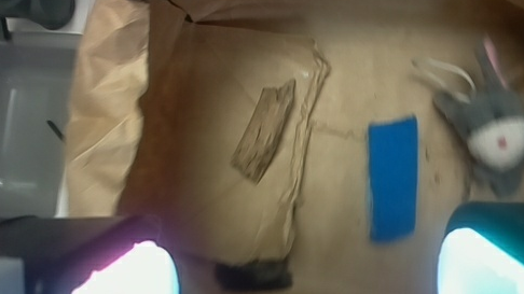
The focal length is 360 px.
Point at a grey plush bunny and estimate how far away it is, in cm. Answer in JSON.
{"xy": [502, 136], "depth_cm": 16.1}
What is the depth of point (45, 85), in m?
0.341
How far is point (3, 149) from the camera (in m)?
0.345
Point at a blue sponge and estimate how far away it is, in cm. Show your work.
Pixel: (393, 141)
Edge pixels: (392, 123), (395, 240)
Size in pixels = √((395 - 392)² + (240 - 123)²) = 117 px
True size ≈ 6.7 cm
Depth = focal length × true size / size in pixels = 360 × 6.7 / 117 = 20.6 cm
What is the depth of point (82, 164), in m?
0.128
